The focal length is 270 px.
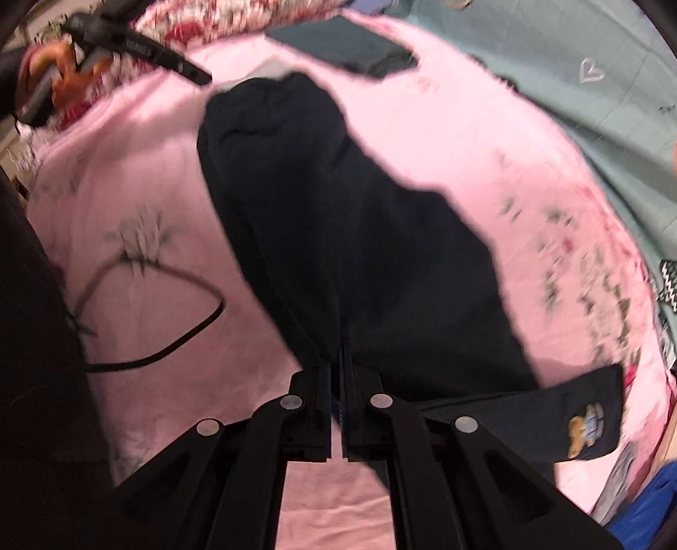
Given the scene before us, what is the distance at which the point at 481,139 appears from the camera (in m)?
0.303

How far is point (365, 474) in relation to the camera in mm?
153

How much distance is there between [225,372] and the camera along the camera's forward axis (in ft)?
0.549

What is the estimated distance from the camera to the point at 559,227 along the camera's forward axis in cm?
26.6

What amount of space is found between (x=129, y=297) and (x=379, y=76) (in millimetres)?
414

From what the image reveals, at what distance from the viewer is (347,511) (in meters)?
0.139

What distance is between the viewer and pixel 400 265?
7.11 inches

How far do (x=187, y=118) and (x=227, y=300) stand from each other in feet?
0.834

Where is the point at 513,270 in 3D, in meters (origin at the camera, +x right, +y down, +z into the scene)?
(0.182, -0.005, 0.242)

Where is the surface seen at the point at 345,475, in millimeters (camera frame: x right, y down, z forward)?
(5, 137, 151)

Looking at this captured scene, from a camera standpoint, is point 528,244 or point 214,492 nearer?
point 214,492

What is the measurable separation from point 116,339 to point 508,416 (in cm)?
31.5

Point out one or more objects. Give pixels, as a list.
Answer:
- pants (340, 238)

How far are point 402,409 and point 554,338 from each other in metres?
0.262

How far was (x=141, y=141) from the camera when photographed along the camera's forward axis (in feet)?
0.800

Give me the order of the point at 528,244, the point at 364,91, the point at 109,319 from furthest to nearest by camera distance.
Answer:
the point at 364,91, the point at 528,244, the point at 109,319

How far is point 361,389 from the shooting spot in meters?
0.087

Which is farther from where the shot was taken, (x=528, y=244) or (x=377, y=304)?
(x=528, y=244)
